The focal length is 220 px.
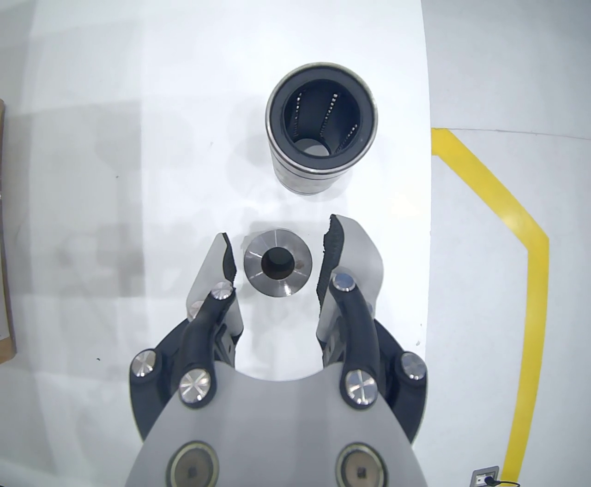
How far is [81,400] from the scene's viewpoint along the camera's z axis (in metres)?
0.18

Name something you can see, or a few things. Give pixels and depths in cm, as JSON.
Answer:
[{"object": "small steel cone-shaped bushing", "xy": [277, 264], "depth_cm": 11.8}]

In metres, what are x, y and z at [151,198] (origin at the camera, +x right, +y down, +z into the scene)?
(-0.106, -0.028, 0.171)

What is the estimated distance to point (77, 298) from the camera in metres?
0.18

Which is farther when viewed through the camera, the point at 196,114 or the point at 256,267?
the point at 196,114

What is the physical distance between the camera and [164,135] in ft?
0.55

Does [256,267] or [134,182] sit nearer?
[256,267]

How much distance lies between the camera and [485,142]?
29.06 inches

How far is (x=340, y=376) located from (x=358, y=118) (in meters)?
0.10

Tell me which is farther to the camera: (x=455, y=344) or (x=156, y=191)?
(x=455, y=344)

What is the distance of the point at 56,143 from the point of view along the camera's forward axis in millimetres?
171

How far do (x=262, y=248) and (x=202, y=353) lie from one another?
5.9 cm

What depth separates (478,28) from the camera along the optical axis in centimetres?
73.4

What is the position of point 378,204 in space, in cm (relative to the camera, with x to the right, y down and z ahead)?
(7.0, -2.3, 16.6)

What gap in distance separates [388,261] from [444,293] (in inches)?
30.87

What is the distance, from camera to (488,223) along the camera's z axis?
29.29 inches

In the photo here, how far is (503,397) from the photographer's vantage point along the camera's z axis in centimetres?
75.2

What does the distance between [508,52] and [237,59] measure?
1210mm
